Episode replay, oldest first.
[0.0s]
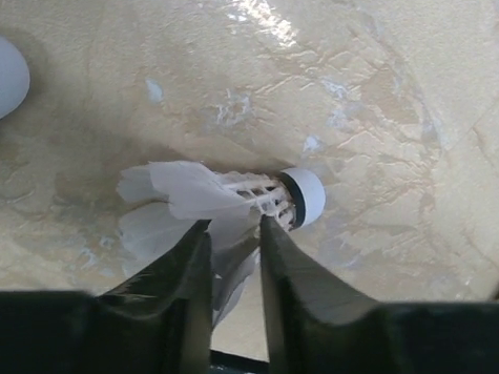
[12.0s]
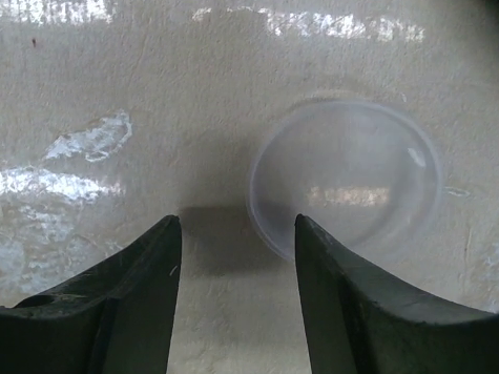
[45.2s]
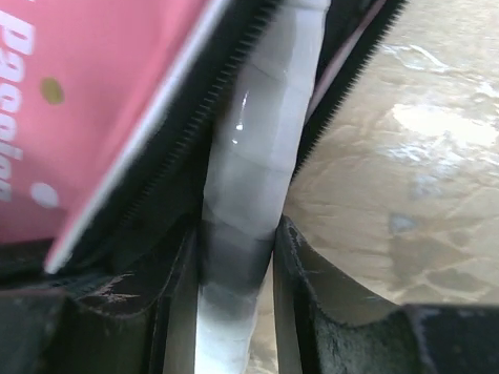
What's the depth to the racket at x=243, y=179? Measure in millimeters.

122

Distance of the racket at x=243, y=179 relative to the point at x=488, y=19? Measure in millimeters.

83

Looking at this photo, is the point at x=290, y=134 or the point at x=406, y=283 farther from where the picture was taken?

point at x=406, y=283

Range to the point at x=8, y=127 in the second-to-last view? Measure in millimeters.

141

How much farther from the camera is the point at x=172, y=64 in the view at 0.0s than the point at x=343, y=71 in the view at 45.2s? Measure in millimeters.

29

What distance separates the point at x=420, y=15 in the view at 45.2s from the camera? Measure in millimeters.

118

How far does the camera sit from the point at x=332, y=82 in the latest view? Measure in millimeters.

126

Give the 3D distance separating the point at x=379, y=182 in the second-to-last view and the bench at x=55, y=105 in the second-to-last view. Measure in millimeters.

120

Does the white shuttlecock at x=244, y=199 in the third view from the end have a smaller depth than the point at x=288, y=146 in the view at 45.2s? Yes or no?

No

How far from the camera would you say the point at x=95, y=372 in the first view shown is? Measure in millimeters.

44

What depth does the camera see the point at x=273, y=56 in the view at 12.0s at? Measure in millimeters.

139

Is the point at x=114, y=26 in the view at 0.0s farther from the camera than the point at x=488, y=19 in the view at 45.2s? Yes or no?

Yes

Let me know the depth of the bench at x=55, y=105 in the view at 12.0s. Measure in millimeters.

140

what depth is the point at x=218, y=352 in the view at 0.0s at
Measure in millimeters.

230

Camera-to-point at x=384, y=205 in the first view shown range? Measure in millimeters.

226

